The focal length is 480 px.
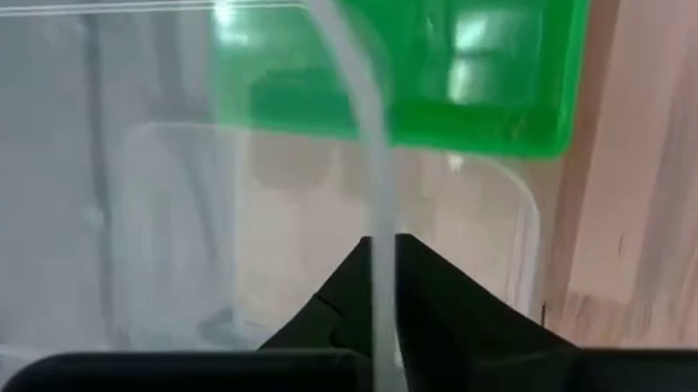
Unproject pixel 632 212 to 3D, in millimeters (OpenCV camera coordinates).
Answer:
(209, 12, 354)

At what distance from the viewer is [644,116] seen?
33.8 cm

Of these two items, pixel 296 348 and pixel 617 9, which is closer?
pixel 296 348

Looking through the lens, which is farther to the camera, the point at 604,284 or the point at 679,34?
the point at 604,284

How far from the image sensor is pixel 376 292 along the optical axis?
79 millimetres

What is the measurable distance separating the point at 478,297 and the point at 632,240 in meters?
0.34

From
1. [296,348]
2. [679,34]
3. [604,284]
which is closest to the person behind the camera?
[296,348]

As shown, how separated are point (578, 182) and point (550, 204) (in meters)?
0.03

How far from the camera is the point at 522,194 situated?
0.38 m

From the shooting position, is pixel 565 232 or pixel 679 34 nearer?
pixel 679 34

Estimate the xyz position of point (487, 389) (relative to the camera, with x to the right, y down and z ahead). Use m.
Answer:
(0.015, 0.021, 0.053)

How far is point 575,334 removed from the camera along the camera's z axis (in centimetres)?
38.9

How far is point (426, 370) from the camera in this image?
77 mm

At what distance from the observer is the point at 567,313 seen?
38.8 cm

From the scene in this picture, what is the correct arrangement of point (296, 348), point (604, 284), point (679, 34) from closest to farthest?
point (296, 348) → point (679, 34) → point (604, 284)

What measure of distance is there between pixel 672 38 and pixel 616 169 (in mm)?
96

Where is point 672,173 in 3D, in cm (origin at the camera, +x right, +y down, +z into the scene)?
(23.0, -1.6, 33.9)

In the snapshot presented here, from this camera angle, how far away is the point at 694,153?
0.33m

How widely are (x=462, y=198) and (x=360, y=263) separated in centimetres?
31.3

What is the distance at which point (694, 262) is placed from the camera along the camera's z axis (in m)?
0.34

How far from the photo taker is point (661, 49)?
1.068 feet

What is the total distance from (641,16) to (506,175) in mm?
144
